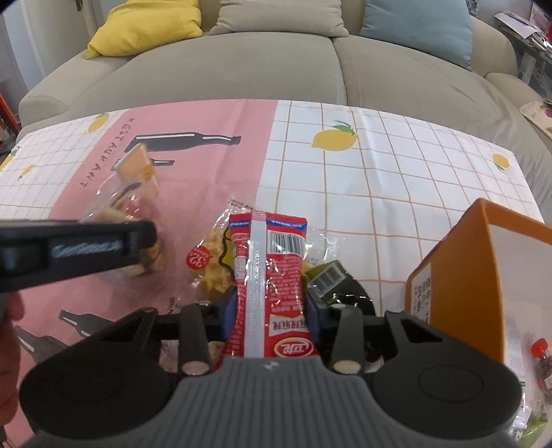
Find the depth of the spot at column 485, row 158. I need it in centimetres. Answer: 32.8 cm
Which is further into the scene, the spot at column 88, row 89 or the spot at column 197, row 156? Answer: the spot at column 88, row 89
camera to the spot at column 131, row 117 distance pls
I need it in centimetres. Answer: 38.8 cm
